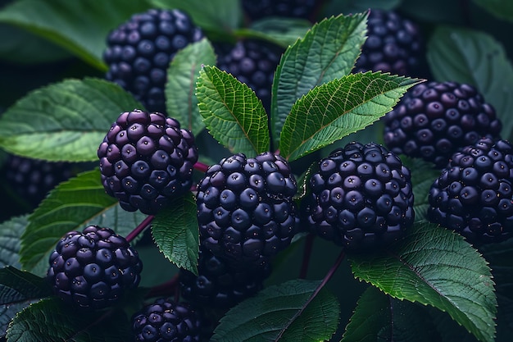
In reality, the ripe blackberry at [439, 121] is 2.4 cm wide.
The longest visible dimension of the green leaf at [338, 111] is 2.9 cm.
